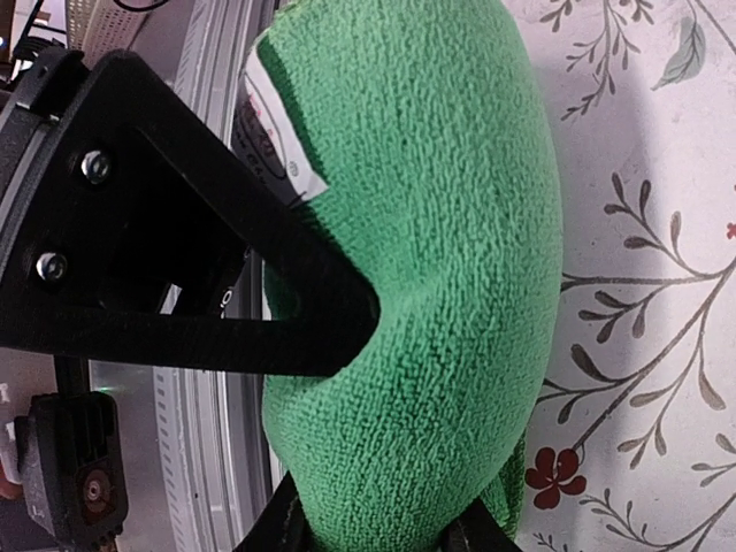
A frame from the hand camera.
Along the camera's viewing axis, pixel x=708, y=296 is 6.6 cm out.
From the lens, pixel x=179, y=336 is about 6.4 cm away.
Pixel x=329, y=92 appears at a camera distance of 6.3 cm.
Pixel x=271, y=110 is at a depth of 6.8 cm.
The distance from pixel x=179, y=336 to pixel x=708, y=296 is 11.2 cm.
